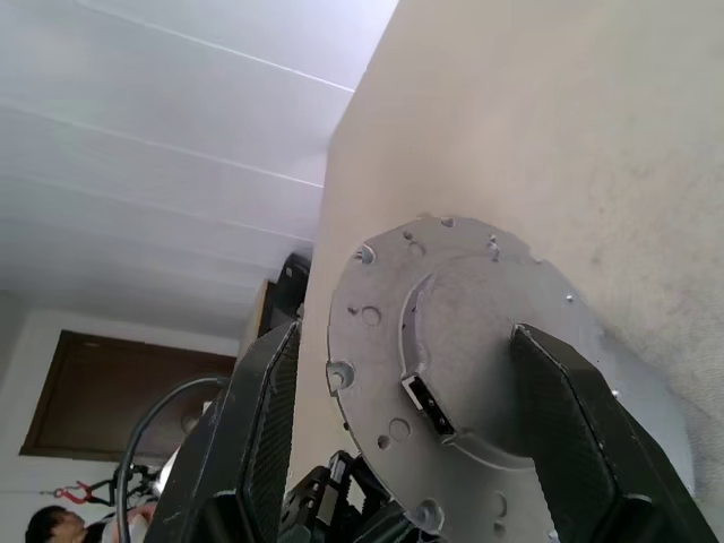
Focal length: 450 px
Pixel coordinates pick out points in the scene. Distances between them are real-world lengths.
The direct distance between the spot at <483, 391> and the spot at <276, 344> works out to 2 inches.
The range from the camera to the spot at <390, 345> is 4 inches.
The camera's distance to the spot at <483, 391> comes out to 4 inches.
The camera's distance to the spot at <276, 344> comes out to 4 inches.
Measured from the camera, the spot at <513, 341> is 4 inches away.
